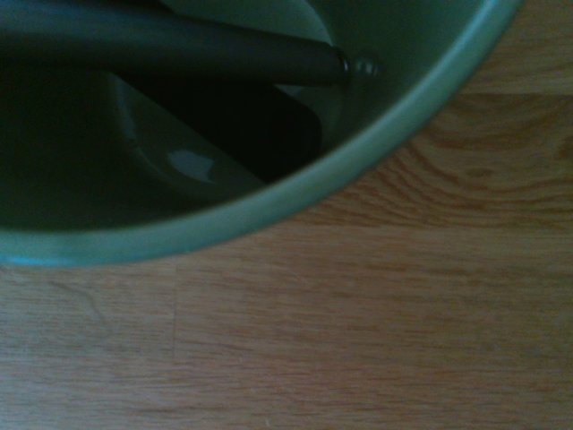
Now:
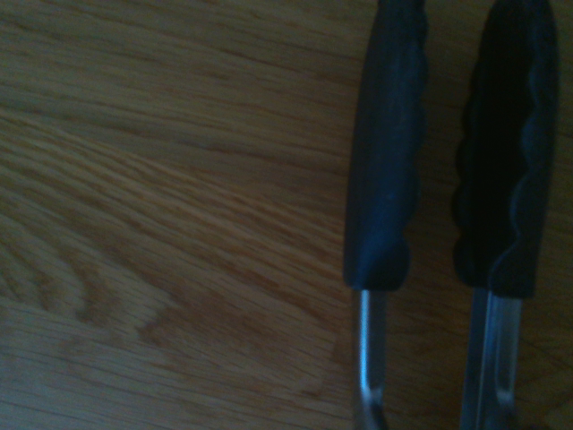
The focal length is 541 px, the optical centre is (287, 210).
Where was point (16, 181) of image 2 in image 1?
out of view
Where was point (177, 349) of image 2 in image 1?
out of view
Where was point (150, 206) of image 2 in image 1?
out of view
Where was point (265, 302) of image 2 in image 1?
out of view
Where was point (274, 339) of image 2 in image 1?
out of view
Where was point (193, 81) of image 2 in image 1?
out of view
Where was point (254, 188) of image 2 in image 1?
out of view
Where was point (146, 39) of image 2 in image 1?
out of view
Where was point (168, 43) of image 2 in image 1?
out of view
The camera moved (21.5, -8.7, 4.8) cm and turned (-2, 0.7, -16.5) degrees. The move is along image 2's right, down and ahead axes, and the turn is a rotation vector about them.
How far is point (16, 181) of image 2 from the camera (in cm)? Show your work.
Same point in image 1: out of view, so can't triangulate
Depth: about 15.8 cm
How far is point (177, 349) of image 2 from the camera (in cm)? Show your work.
Same point in image 1: out of view, so can't triangulate
Depth: about 15.7 cm
